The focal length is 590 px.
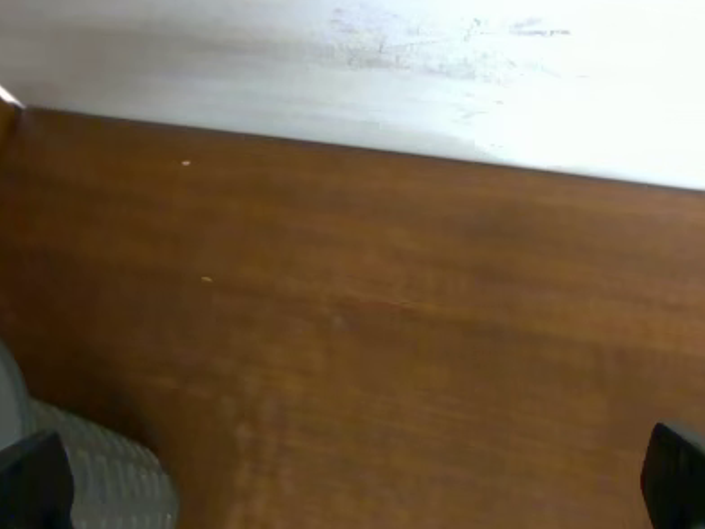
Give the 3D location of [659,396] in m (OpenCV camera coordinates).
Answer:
(0.240, 0.104, 0.454)

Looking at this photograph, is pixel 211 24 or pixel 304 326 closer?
pixel 211 24

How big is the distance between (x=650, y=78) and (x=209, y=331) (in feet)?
1.325

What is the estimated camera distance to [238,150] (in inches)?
23.21

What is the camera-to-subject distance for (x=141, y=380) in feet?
1.683

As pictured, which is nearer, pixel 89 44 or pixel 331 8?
pixel 331 8

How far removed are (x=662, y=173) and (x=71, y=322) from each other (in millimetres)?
549

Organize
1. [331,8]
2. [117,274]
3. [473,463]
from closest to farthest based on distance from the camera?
1. [331,8]
2. [473,463]
3. [117,274]

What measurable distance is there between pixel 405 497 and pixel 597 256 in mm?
258

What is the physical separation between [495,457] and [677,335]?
17.9 cm

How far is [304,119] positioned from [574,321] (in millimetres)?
302

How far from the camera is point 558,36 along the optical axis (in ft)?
1.266

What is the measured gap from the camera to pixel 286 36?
0.448 meters

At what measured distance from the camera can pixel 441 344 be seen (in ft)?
1.611

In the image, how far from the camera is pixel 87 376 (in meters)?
0.521

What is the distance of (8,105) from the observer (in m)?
0.644

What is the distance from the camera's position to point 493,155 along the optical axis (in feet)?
1.766

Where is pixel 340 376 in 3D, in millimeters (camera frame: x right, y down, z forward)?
(-10, 94, 492)

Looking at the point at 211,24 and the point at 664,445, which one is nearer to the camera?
the point at 664,445

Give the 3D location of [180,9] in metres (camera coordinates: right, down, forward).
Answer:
(-0.133, -0.197, 0.447)

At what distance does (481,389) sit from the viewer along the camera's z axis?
1.553ft

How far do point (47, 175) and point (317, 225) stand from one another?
297 mm

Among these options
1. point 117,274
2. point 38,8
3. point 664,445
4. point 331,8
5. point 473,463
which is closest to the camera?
point 664,445
